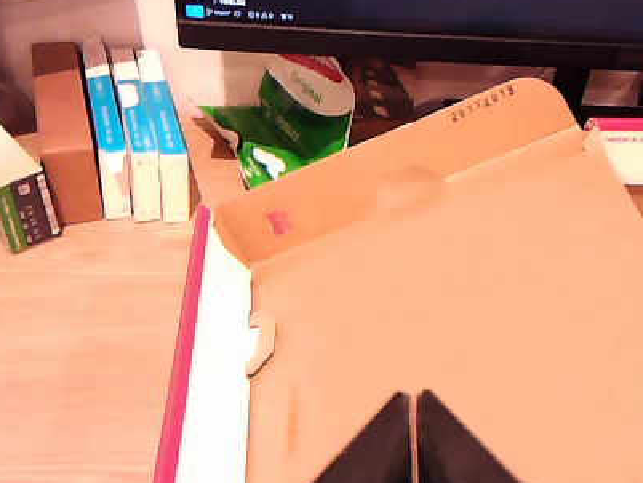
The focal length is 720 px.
please estimate depth for point <483, 403>
(in millimetres) Answer: 276 mm
In three-dimensional space, how far apart are point <483, 403> and point <98, 450>? (in millimetres) Answer: 183 mm
Quick one: depth of point <448, 19>? (in millimetres) Answer: 418 mm
Along the viewing direction, how far away is point <218, 285>? (in millimetres) Answer: 375 mm
How far is point <61, 296> from where the picture was taken? (in millimetres) Answer: 427 mm
Point <293, 64> closer than point <98, 450>? (yes/no) Answer: no
Work out how far point <605, 10> is from the camera's viewpoint. (in millimetres) Answer: 411 mm
